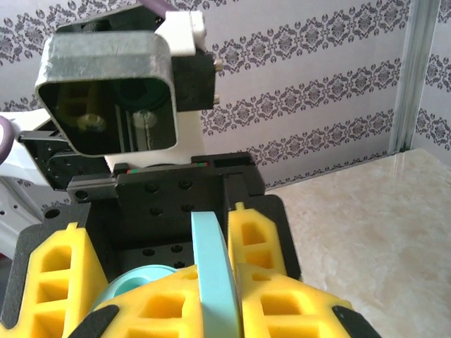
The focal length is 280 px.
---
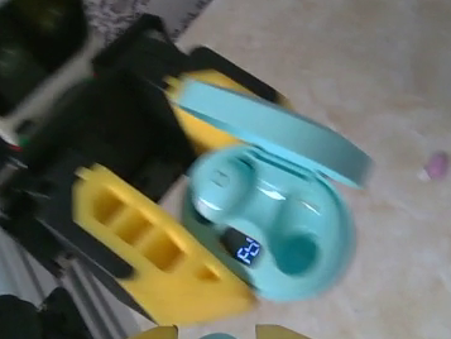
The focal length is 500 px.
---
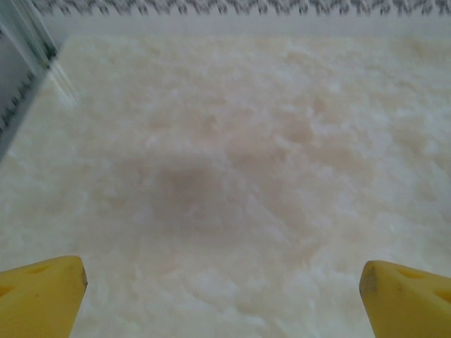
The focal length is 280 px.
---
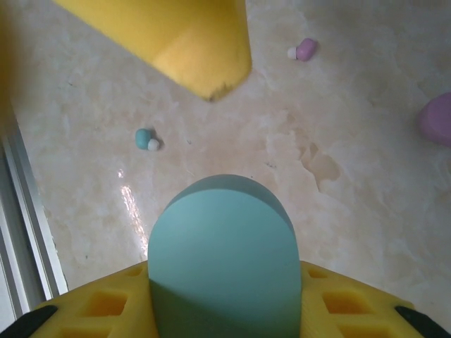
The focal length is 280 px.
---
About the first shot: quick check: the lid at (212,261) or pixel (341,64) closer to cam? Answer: the lid at (212,261)
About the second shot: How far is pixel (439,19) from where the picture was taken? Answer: 51.0 centimeters
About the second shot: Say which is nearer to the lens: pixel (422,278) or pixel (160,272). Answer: pixel (160,272)
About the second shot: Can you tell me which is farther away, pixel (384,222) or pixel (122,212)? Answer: pixel (384,222)
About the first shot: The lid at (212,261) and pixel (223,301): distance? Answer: 1.3 centimeters
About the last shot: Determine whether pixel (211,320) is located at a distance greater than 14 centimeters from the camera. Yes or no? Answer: no
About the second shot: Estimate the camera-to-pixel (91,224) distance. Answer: 15.1 centimeters
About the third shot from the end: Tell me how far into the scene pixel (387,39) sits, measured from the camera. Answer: 53.1 centimeters
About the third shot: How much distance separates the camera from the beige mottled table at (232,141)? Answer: 33.3 centimeters
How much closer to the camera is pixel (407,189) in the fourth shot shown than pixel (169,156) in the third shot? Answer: 8.3 centimeters
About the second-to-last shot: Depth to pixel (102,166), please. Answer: 31.8 centimeters
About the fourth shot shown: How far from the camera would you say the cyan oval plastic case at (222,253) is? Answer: 6.8 centimeters
